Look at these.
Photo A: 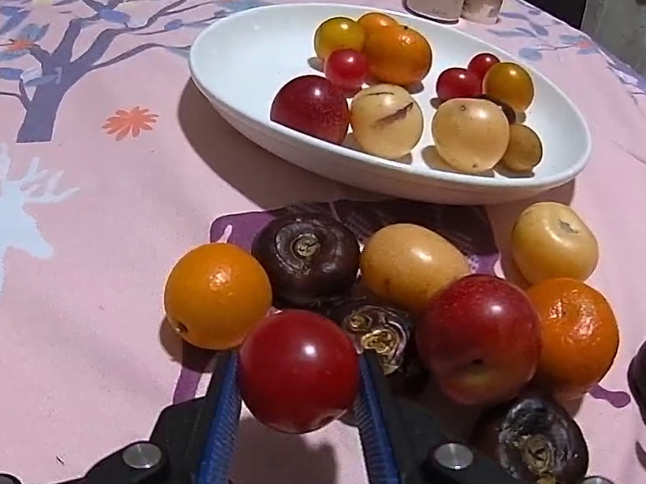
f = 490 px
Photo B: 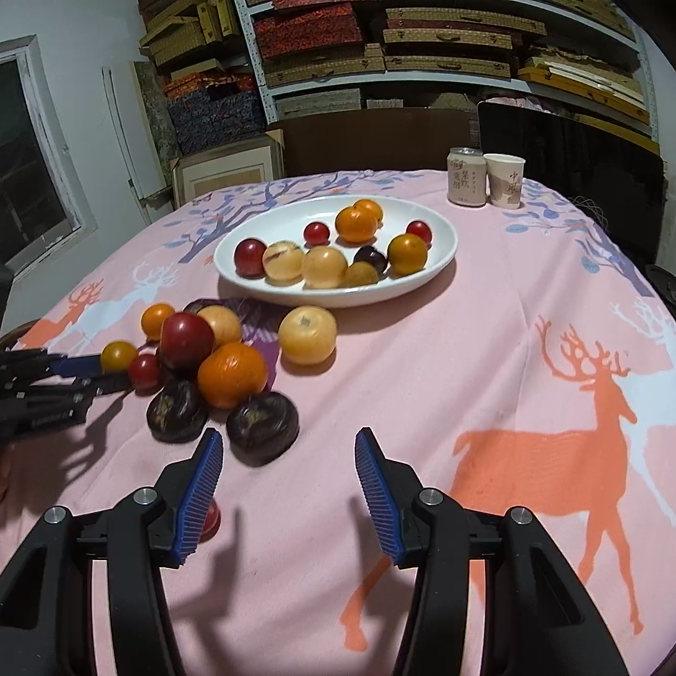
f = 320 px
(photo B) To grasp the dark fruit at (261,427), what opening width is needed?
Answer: Somewhere near 41 mm.
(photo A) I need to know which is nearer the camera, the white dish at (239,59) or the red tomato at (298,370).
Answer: That would be the red tomato.
